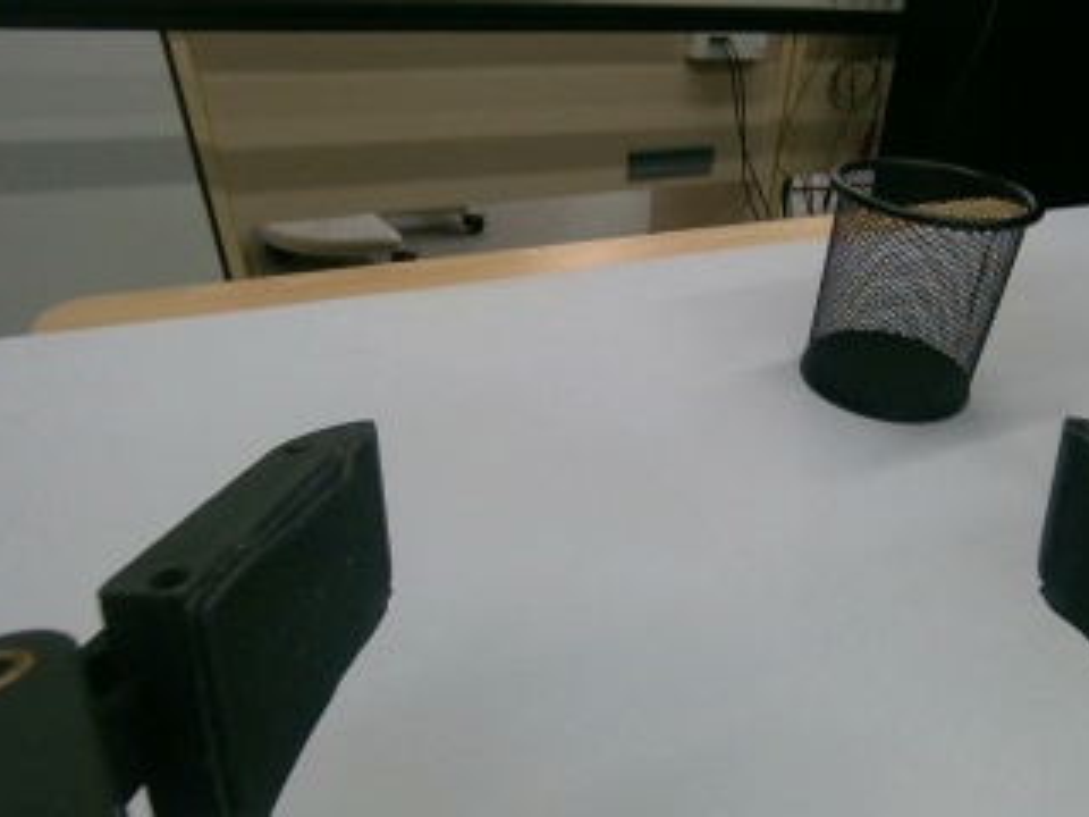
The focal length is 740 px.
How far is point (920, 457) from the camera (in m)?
0.317
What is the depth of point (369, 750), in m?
0.192
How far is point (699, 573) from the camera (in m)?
0.252
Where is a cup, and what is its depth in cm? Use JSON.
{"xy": [930, 219], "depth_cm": 28.9}
